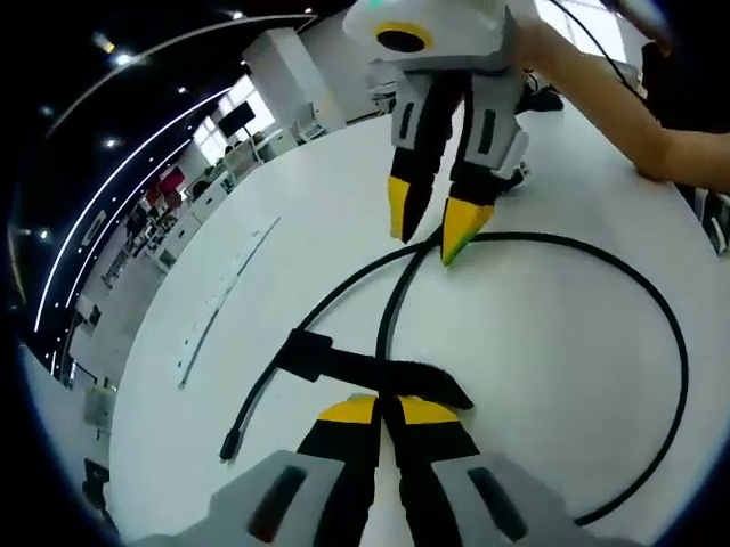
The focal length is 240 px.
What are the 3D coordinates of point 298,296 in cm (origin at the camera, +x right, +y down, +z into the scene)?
(-7.7, 1.4, 20.9)

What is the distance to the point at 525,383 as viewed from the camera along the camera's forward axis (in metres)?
0.100

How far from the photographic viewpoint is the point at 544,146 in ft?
0.701

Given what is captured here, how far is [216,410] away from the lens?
163 mm

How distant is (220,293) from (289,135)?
306.7cm

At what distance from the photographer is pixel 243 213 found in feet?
1.528

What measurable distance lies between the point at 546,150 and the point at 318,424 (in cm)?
32.9

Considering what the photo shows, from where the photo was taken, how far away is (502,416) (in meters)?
0.095

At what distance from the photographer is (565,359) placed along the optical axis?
9.6cm

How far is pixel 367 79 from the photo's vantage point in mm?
3121

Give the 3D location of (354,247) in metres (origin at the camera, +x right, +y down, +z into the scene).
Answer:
(-0.027, -0.031, 0.219)

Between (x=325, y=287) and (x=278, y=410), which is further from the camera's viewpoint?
(x=325, y=287)

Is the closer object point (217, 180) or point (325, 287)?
point (325, 287)

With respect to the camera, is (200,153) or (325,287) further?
(200,153)

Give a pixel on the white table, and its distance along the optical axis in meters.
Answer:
(536, 376), 0.099 meters

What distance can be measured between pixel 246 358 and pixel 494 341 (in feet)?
0.660

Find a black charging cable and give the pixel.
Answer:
[681,343]

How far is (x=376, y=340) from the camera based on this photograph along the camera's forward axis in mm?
152

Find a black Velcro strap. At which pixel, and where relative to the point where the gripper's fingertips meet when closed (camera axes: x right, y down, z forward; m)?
(342, 365), offset (-0.024, 0.004, 0.024)

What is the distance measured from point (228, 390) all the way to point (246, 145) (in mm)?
2728
